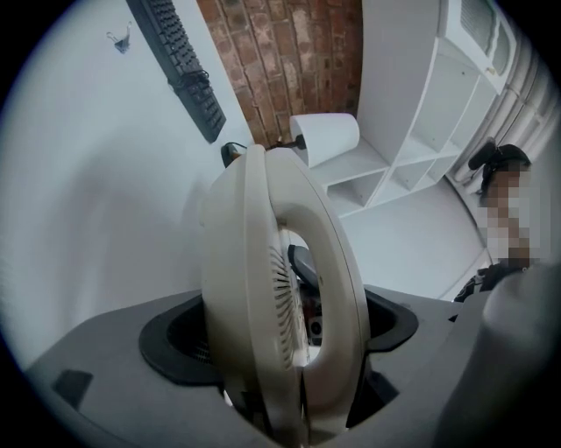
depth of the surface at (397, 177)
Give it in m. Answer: Approx. 0.629 m.
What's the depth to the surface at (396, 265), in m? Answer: Approx. 0.755 m.
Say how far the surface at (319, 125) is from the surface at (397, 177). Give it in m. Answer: Approx. 0.692 m.
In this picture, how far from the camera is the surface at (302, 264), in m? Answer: Approx. 0.133 m.
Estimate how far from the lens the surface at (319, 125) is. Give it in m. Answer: Approx. 0.280 m.
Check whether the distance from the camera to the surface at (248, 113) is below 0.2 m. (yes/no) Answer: No.
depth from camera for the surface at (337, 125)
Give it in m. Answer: Approx. 0.286 m.
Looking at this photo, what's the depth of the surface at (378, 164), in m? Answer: Approx. 0.374 m.
